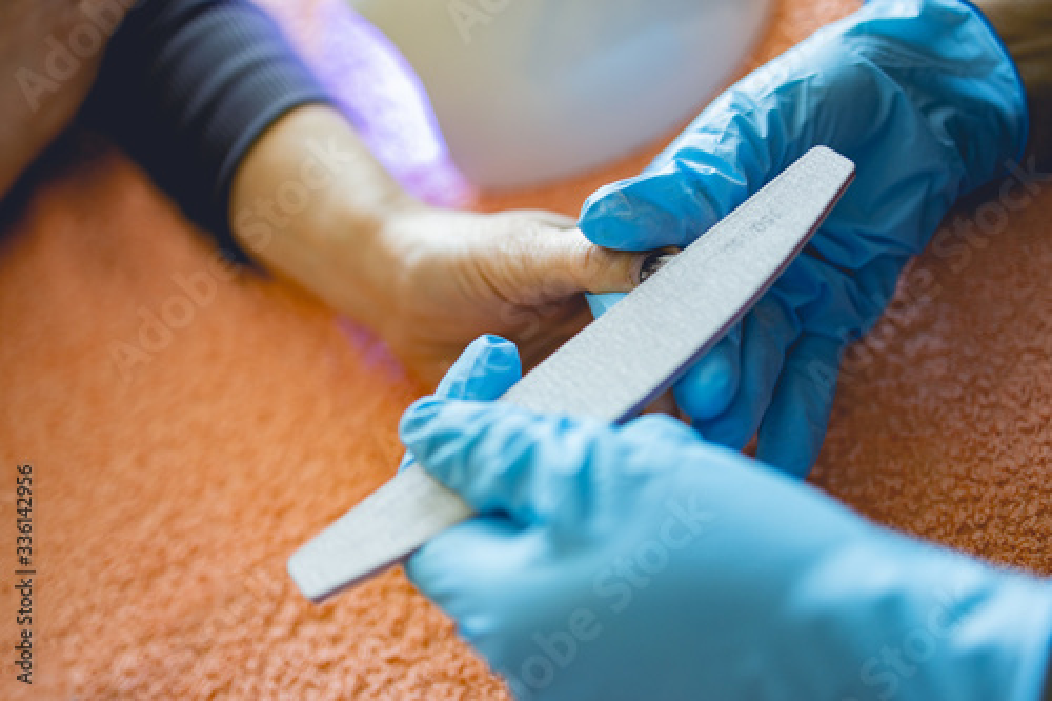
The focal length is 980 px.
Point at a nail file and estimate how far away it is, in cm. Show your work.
Position in the image: (604, 363)
Opposite edges: (306, 594), (853, 169)
Span in pixels = sqrt((853 - 306)**2 + (594 - 169)**2) = 693 px
Physical span ~ 17.0 cm
Distance = focal length * physical span / span in pixels = 980 * 17.0 / 693 = 24.0 cm
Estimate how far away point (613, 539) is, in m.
0.204
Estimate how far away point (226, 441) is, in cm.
33.5
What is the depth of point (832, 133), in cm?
30.7
